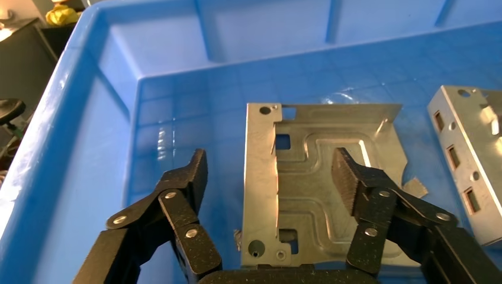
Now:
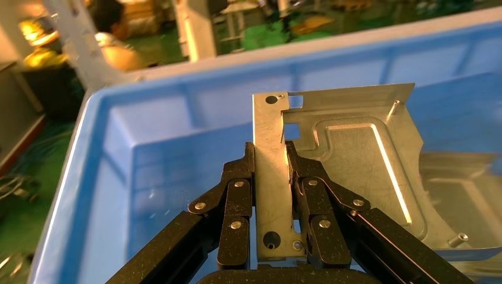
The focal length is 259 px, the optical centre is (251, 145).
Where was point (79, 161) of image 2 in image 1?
[64, 76]
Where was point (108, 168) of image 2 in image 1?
[105, 95]
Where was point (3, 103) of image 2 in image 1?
[28, 60]
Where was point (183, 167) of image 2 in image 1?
[194, 104]
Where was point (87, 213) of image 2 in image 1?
[72, 137]
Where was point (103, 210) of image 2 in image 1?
[96, 139]
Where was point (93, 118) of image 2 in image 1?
[86, 31]
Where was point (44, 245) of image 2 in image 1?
[12, 165]
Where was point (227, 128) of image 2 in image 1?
[247, 64]
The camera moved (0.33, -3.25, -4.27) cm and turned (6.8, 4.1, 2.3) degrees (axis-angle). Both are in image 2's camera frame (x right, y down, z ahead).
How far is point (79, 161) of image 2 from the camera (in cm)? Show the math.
In image 1: (64, 76)
Lens distortion: small
Without the rotation = (64, 76) rotated by (-6.8, -4.1, -2.3) degrees = (37, 113)
Shift in y = 113 - 161 = -48 px
Pixels from centre = 113 - 145 = -32 px
Depth = (focal length * move down - pixels from centre * move ahead) / shift = (259 * (-3.25) - (-32) * (-4.27)) / (-48) = (-841.75 - 136.64) / (-48) = -978.39 / (-48) = 20.4 cm
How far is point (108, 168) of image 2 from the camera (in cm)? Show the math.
In image 1: (105, 95)
Lens distortion: small
Without the rotation = (105, 95) rotated by (-6.8, -4.1, -2.3) degrees = (81, 131)
Shift in y = 131 - 168 = -37 px
Pixels from centre = 131 - 145 = -14 px
Depth = (focal length * move down - pixels from centre * move ahead) / shift = (259 * (-3.25) - (-14) * (-4.27)) / (-37) = (-841.75 - 59.78) / (-37) = -901.53 / (-37) = 24.4 cm
